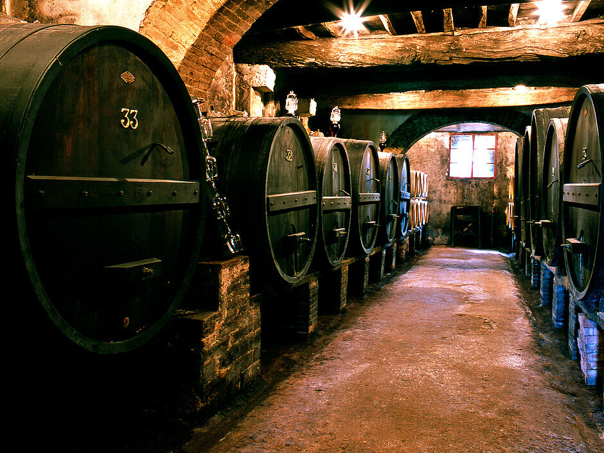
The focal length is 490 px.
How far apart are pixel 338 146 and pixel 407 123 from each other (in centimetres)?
636

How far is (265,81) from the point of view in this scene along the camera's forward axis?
684cm

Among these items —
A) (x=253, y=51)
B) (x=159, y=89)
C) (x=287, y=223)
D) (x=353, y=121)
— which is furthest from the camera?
(x=353, y=121)

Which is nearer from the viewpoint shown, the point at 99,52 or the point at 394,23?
the point at 99,52

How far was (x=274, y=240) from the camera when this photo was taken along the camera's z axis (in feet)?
10.8

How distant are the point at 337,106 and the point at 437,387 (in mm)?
7147

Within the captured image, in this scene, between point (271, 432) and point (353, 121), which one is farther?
point (353, 121)

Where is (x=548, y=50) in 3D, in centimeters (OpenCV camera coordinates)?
(336, -240, 652)

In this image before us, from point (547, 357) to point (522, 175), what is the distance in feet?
11.7

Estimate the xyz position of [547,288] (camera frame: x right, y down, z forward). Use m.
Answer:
(2.75, 0.69, 5.41)

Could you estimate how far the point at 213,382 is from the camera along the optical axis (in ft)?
8.59

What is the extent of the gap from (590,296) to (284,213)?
197 cm

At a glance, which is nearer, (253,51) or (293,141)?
(293,141)

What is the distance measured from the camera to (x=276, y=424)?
2.60m

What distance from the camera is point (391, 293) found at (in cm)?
632

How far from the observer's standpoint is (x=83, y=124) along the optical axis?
174 centimetres

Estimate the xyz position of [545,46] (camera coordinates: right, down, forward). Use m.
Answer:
(3.31, -2.45, 6.53)

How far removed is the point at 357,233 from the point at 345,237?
1.44 ft

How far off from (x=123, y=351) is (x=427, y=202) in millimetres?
11708

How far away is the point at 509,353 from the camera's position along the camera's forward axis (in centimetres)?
385

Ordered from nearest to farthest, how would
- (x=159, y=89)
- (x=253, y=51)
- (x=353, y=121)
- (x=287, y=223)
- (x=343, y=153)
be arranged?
(x=159, y=89) < (x=287, y=223) < (x=343, y=153) < (x=253, y=51) < (x=353, y=121)

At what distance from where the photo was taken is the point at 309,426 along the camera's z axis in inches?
101

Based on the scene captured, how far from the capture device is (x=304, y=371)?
135 inches
